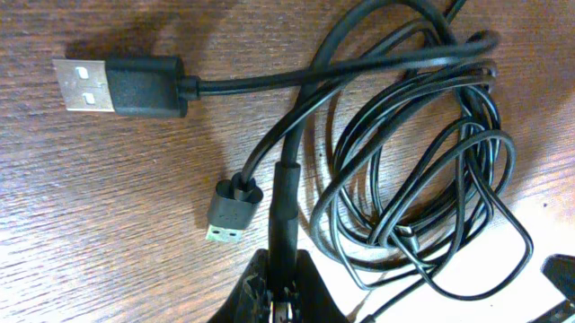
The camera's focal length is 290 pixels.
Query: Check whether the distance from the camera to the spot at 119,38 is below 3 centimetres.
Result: No
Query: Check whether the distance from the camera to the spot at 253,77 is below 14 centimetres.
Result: Yes
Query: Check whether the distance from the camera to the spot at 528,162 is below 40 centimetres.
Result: Yes
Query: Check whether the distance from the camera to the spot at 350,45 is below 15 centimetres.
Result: Yes
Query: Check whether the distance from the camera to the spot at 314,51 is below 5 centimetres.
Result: No
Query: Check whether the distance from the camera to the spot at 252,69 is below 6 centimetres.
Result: No
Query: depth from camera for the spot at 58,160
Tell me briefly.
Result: The spot at 58,160 has a depth from the camera of 7.9 centimetres.
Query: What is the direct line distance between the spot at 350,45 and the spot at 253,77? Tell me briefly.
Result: A string stretched from the spot at 350,45 to the spot at 253,77 would measure 4.0 centimetres.
